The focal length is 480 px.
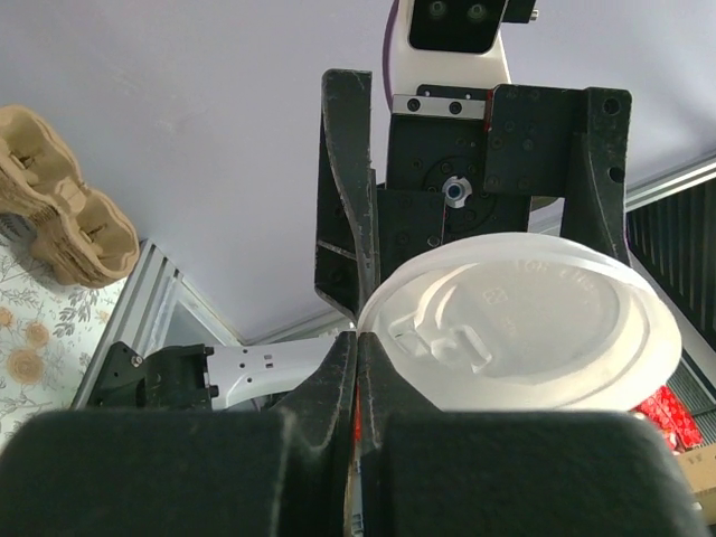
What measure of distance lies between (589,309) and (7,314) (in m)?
0.569

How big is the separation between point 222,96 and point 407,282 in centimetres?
60.0

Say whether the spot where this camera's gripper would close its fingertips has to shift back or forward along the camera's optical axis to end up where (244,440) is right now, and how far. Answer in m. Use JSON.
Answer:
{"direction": "back", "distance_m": 0.116}

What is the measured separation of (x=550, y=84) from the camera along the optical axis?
2.198 ft

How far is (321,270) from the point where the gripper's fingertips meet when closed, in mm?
80

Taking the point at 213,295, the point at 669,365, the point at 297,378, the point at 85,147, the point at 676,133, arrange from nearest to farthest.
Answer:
the point at 669,365 → the point at 297,378 → the point at 85,147 → the point at 676,133 → the point at 213,295

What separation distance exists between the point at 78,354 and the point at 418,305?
0.551 meters

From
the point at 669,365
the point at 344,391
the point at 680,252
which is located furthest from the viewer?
the point at 680,252

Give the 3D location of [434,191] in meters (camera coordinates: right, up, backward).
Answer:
(0.039, 0.039, -0.244)

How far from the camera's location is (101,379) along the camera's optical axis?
57.6cm

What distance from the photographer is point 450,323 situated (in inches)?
6.38

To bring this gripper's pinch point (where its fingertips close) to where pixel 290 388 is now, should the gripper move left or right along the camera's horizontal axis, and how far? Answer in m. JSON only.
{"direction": "left", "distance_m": 0.078}

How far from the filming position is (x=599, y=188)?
200mm

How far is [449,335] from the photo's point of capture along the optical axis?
16.4 centimetres

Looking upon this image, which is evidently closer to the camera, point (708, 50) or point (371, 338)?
point (371, 338)

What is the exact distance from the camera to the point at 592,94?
214 millimetres

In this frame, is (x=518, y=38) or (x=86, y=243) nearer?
(x=86, y=243)

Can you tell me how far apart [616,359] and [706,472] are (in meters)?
3.690

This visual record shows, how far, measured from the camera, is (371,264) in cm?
17.5

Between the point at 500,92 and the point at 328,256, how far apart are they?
0.365 ft

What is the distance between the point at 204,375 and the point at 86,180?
0.399 meters

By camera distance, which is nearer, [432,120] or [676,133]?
[432,120]

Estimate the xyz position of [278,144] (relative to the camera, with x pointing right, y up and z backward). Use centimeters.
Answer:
(-11.7, 18.2, -71.2)

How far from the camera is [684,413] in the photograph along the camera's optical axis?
341.9cm

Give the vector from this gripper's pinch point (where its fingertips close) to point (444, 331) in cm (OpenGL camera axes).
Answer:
(2.9, -0.1, -1.4)

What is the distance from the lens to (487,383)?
0.566 feet

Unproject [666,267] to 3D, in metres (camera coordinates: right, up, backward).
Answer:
(2.451, 0.004, -3.748)
